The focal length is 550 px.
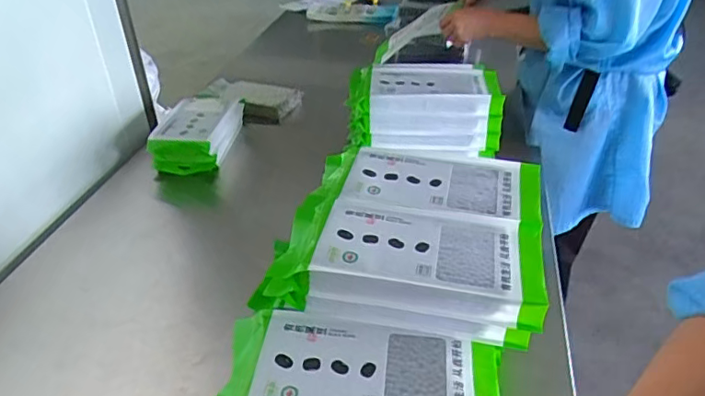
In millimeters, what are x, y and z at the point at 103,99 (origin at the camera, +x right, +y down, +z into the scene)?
(-481, -189, 1063)

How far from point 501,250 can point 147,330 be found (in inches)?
18.50

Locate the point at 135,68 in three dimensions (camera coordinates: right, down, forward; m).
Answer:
(-0.453, -0.270, 1.152)

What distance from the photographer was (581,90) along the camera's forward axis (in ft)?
3.918

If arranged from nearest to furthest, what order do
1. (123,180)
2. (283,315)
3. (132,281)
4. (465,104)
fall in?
(283,315)
(132,281)
(465,104)
(123,180)

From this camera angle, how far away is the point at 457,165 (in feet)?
2.256

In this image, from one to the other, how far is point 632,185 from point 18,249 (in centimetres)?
125.1

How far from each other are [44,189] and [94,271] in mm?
209

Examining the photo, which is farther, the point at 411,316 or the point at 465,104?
the point at 465,104

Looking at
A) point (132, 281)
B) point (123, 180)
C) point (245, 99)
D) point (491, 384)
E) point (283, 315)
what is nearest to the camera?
point (491, 384)

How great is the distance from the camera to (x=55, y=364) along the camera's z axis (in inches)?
27.21

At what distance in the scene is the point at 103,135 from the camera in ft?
3.511

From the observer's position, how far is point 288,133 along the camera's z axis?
1.192 metres

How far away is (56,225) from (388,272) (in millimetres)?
693

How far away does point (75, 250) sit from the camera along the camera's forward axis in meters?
0.862

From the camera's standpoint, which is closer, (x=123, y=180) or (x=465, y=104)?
(x=465, y=104)

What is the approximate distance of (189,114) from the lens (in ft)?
3.698

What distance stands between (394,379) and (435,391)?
0.039 metres

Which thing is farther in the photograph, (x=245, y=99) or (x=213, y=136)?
(x=245, y=99)

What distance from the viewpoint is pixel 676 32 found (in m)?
1.170

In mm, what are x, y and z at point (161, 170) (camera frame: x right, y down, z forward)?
(-372, -53, 1072)

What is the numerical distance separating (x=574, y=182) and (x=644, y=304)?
718 mm

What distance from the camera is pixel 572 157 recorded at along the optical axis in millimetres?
1269
